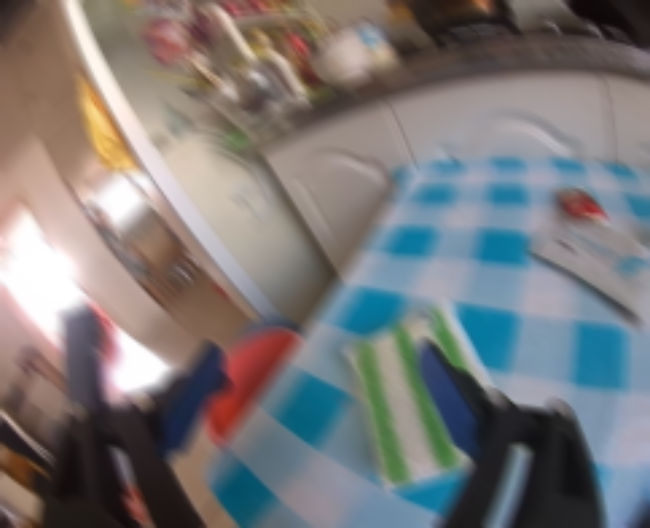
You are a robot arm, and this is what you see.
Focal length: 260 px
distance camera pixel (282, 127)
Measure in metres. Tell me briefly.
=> Looks like 0.563 m.
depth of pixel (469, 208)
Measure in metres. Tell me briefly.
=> Estimated at 0.309 m.
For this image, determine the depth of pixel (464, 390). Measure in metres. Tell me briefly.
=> Pixel (464, 390) sits about 0.071 m away.
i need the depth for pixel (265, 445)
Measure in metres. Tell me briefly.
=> It's 0.193 m away.
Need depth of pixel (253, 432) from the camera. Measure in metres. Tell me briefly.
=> The camera is 0.209 m from pixel (253, 432).
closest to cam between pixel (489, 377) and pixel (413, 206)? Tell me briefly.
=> Pixel (489, 377) is nearer.
